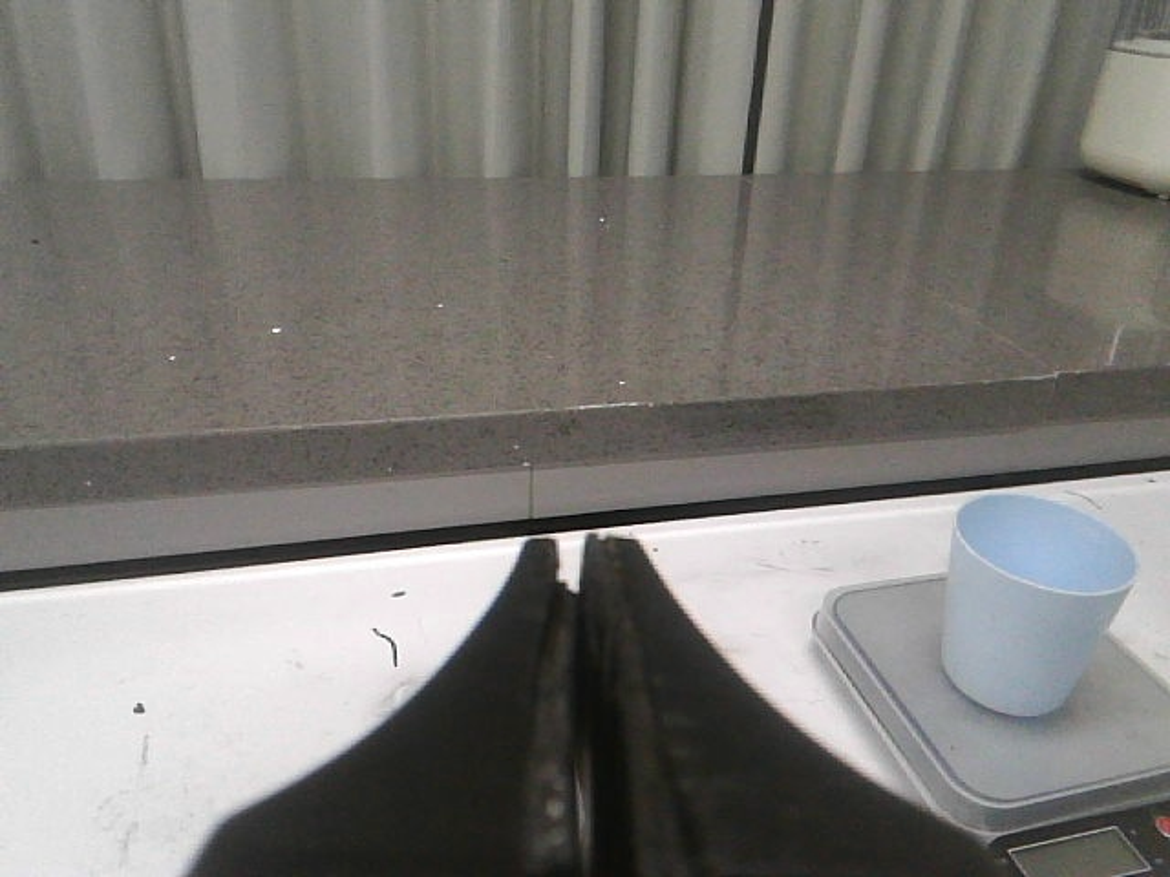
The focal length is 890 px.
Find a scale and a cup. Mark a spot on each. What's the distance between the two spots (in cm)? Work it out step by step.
Scale: at (914, 704), depth ≈ 42.4 cm
Cup: at (1033, 605), depth ≈ 37.9 cm
Offset in the image plane ≈ 6.6 cm
Depth offset = 42.4 - 37.9 = 4.5 cm
Total distance = sqrt(offset in the image plane^2 + depth offset^2) = sqrt(6.6^2 + 4.5^2) = 8.0 cm
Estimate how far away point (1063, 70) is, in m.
1.239
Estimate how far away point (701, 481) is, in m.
0.618
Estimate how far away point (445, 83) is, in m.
1.117
